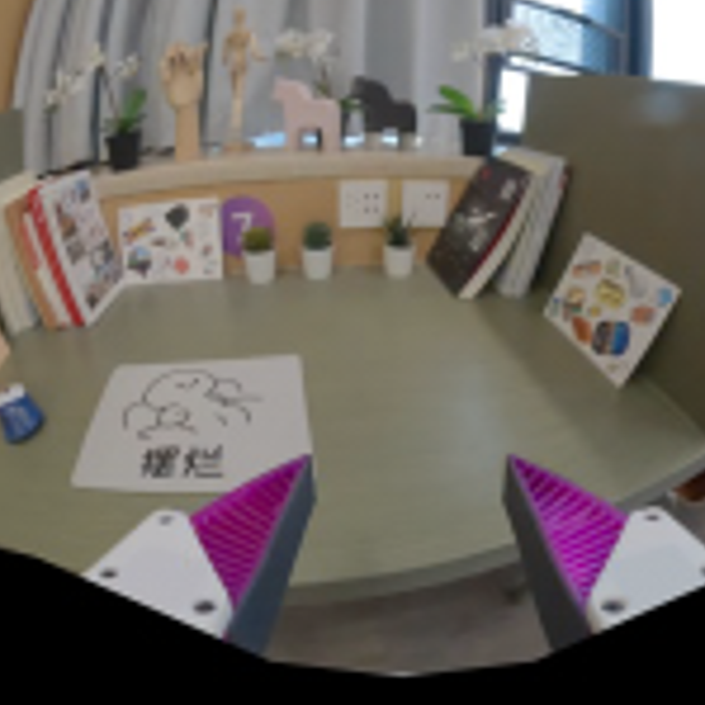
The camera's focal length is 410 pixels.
[request] From where the camera stands, is the spot at pixel (390, 272) or the spot at pixel (565, 309) closer?
[reply] spot at pixel (565, 309)
[request] How long would a straight line from the spot at pixel (423, 40) to the spot at pixel (390, 272) be in inches? Number only.
[reply] 27
[request] Using depth, how far is the spot at pixel (229, 54) from the spot at pixel (574, 21) in inches? Number only.
[reply] 50
